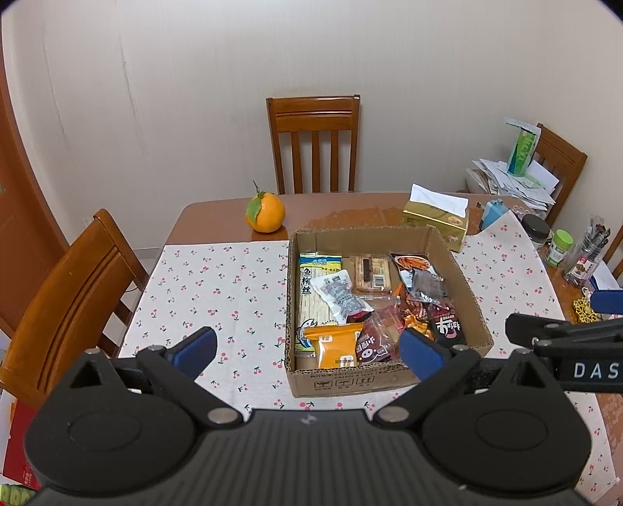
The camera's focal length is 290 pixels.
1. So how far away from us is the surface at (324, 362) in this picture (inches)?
12.8 in
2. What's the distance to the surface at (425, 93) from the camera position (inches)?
41.4 in
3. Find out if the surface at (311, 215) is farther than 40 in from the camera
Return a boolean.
false
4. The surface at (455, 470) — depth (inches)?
1.5 in
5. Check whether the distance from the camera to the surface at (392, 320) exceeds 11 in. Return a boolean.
true
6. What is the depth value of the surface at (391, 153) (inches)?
49.8 in
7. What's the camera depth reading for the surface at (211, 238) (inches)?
23.0 in
